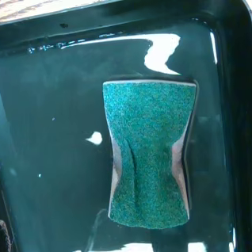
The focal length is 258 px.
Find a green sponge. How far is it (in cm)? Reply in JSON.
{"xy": [148, 150], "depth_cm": 15.5}
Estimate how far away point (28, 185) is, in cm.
19.9
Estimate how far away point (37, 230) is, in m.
0.21
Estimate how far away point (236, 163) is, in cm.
17.2
